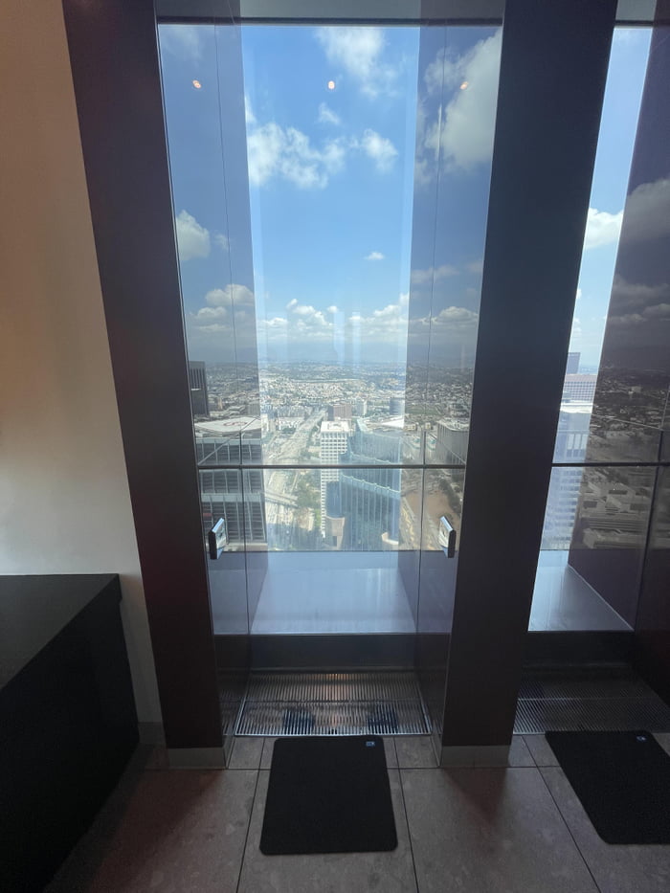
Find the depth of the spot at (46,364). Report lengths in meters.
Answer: 1.91
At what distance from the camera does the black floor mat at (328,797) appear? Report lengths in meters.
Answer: 2.04
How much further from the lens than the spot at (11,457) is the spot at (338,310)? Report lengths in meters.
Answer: 0.66
